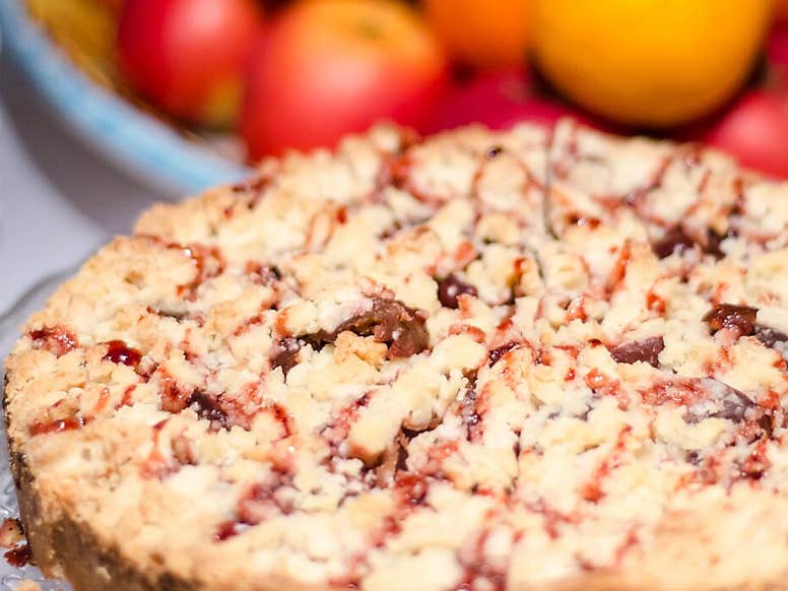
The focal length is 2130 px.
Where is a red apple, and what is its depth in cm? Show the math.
Position in the image: (340, 71)
Endpoints: (244, 107), (435, 38)
Span in the image = √((435 - 244)² + (107 - 38)²) = 203 px
Real span ≈ 7.0 cm
Distance from the camera = focal length × real span / span in the image = 2130 × 7.0 / 203 = 73.4 cm
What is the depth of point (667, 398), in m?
0.53
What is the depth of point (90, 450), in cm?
52.9
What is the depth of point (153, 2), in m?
0.77
